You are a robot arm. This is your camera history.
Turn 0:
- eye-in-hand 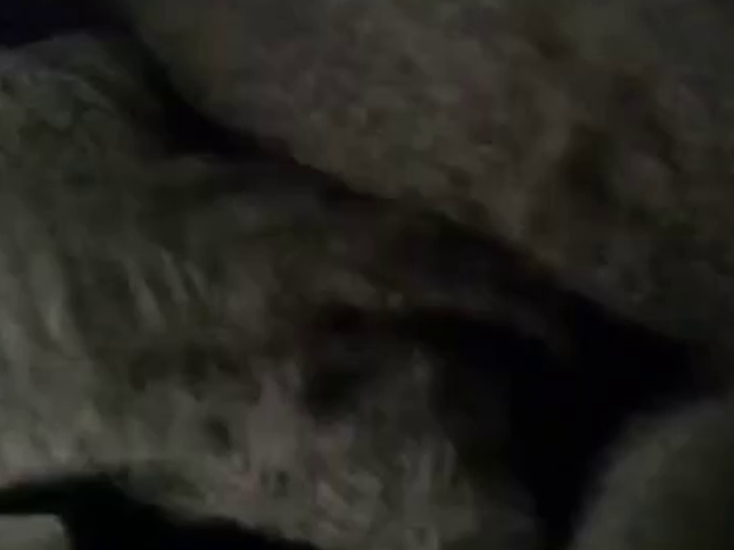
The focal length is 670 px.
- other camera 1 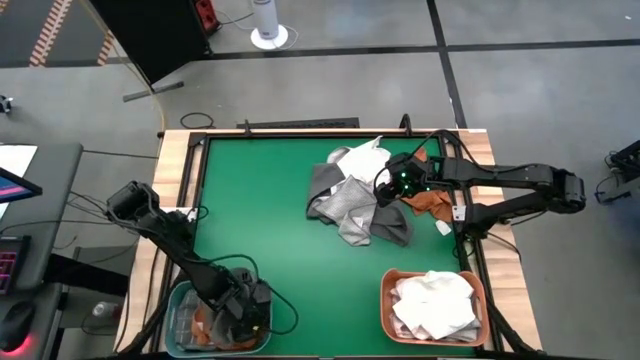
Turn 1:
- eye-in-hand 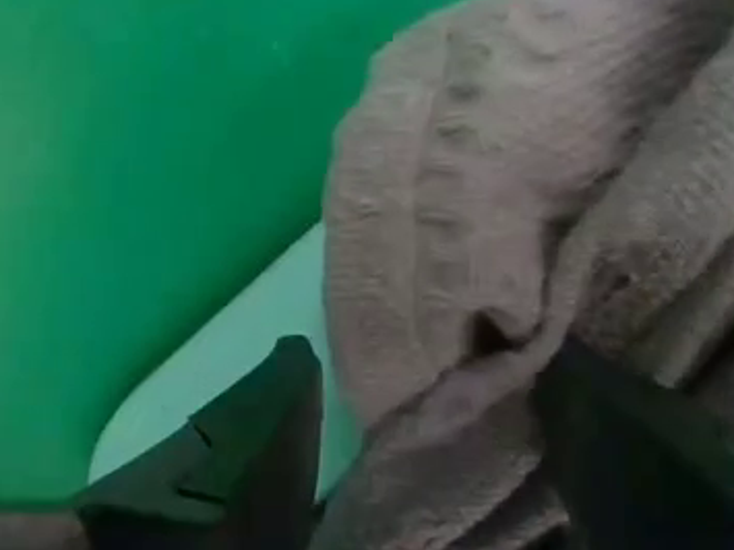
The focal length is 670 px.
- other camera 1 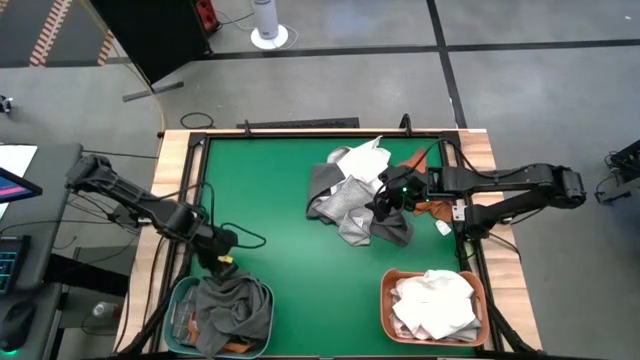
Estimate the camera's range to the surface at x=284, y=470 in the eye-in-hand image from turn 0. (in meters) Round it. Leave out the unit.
0.07
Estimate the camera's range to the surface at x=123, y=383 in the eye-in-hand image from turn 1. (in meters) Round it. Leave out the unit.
0.19
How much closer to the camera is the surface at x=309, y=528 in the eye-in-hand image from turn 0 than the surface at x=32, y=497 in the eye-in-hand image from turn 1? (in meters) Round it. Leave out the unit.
0.13
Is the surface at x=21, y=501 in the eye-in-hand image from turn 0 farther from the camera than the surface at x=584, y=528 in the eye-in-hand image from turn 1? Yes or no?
no
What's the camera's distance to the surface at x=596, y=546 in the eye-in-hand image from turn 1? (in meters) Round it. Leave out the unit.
0.08
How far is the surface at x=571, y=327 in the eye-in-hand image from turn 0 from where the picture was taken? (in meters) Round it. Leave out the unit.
0.08
